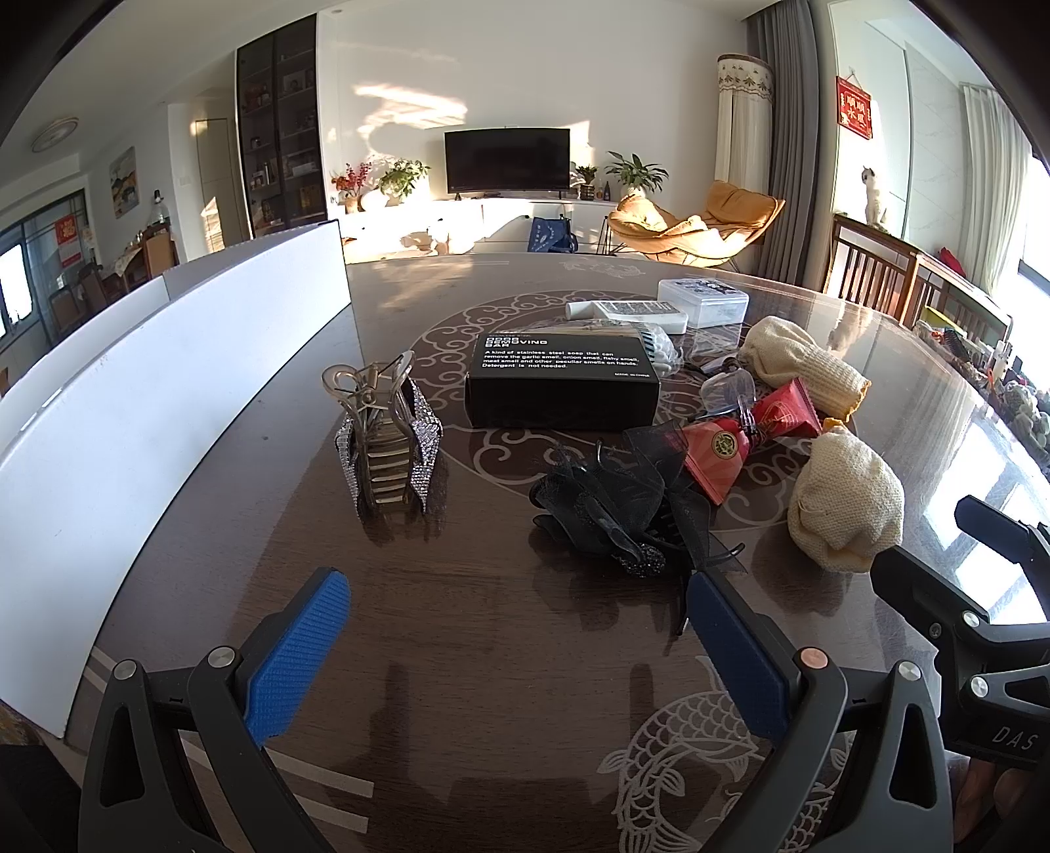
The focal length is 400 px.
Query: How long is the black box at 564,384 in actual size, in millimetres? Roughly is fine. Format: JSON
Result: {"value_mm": 107}
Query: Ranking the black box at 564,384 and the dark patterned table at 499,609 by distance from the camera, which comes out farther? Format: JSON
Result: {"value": "black box"}
